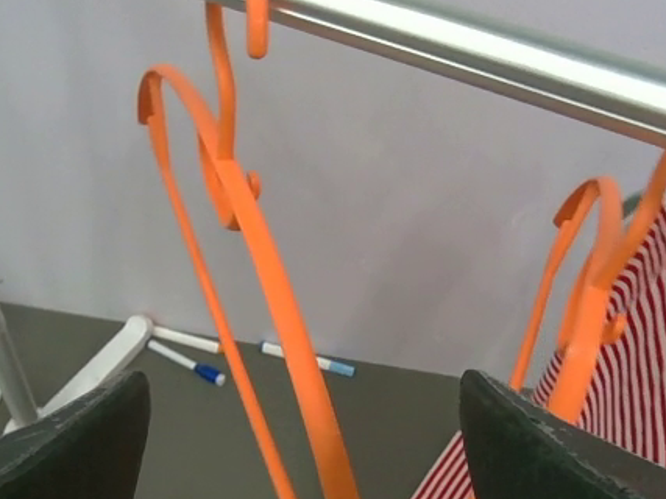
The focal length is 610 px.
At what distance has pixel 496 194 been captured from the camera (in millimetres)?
579

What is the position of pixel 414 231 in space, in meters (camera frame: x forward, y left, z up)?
(0.620, -0.081, 0.017)

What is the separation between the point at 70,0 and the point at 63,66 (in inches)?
2.40

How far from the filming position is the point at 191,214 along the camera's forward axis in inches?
24.74

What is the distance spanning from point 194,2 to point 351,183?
0.679 ft

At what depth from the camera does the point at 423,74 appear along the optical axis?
50.5 cm

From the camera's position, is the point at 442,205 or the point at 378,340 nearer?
the point at 442,205

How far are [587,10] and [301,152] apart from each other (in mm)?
252

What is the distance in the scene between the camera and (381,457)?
67.6cm

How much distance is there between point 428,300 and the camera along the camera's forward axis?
2.253 ft

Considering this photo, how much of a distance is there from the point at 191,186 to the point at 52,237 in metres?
0.20

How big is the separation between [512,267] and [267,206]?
0.853 feet

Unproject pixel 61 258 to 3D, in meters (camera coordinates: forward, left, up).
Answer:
(0.696, 0.313, -0.010)

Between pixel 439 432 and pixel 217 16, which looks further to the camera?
pixel 439 432

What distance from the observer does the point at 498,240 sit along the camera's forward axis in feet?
2.03

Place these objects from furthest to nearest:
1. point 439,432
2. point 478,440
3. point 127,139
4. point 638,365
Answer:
point 439,432 → point 127,139 → point 638,365 → point 478,440

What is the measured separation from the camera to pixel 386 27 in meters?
0.19

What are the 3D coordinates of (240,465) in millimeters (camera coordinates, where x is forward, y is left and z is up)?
(648, 100, -236)

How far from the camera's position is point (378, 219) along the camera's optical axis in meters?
0.61

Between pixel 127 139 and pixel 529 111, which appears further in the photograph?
pixel 127 139

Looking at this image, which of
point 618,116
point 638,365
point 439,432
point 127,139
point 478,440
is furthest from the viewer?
point 439,432

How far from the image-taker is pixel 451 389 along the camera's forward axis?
2.481 feet

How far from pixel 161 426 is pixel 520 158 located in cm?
46.8
